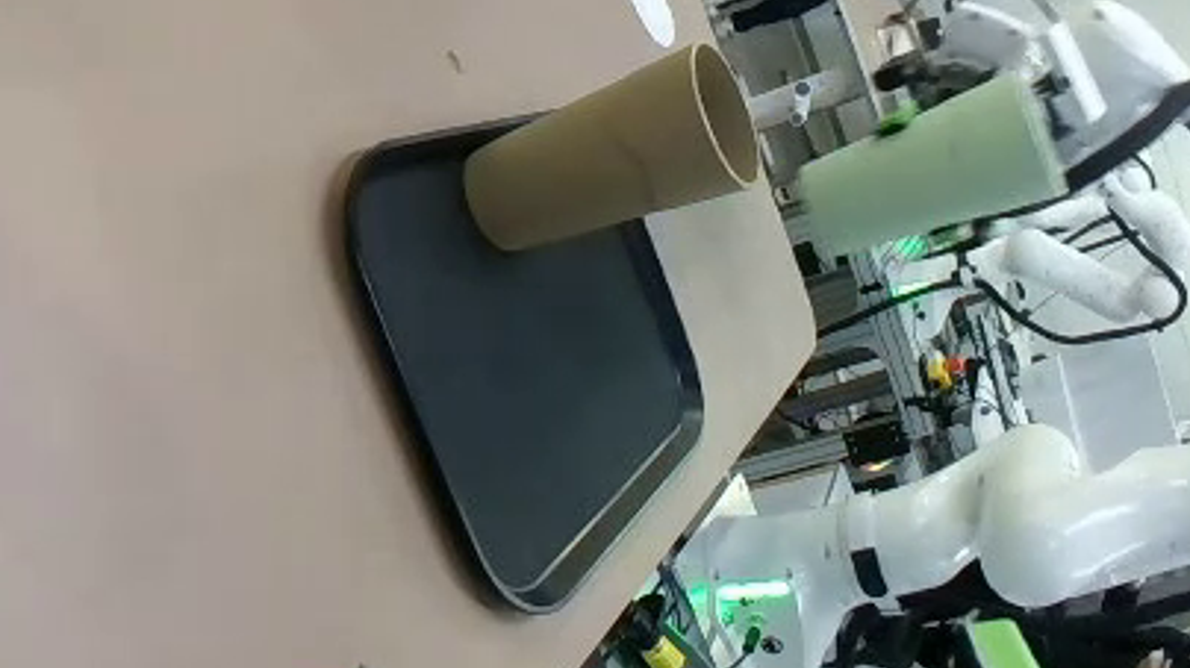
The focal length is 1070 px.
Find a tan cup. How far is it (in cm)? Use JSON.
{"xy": [664, 139], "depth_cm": 55.0}
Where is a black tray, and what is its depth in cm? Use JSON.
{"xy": [546, 369], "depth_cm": 64.3}
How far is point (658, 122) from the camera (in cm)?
54.9
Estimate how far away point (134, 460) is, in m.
0.35
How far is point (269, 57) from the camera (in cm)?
48.5
